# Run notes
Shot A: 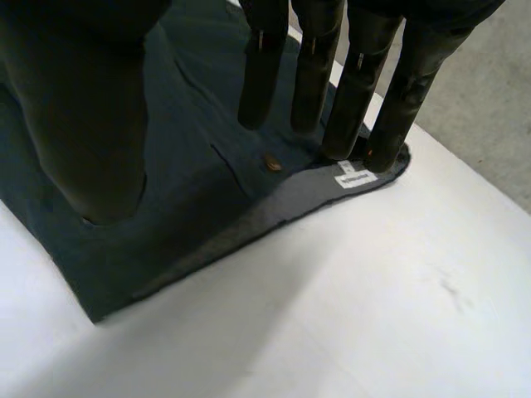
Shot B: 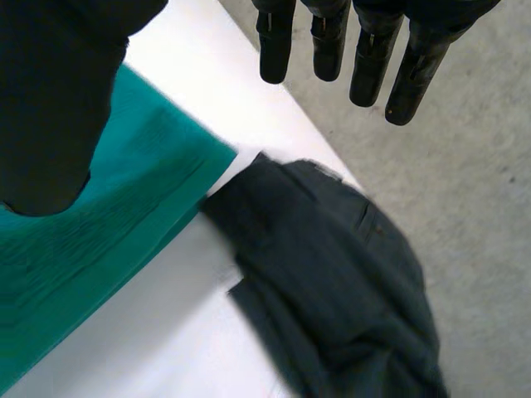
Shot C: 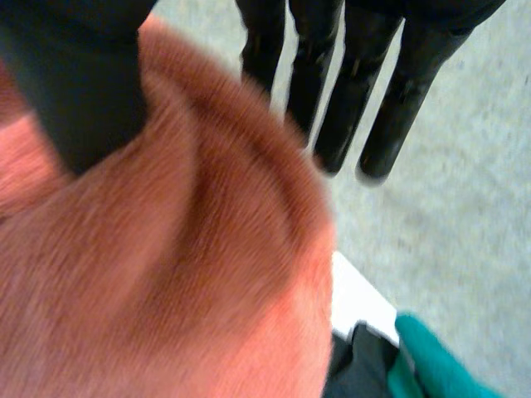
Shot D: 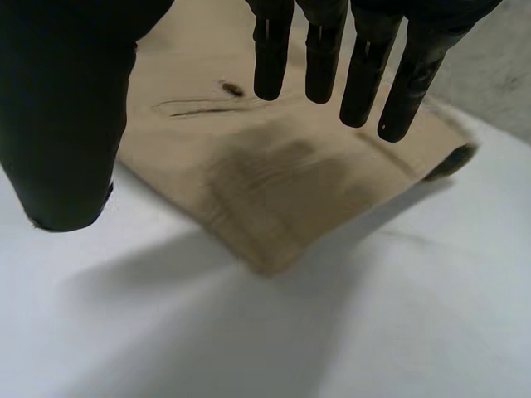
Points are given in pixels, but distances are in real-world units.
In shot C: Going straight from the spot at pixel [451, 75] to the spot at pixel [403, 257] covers 0.348 metres.
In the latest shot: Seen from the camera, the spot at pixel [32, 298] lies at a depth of 0.120 metres.
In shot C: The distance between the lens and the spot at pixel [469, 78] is 0.564 metres.
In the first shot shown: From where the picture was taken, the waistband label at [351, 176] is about 0.357 metres away.
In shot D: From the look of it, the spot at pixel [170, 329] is 0.122 metres from the camera.
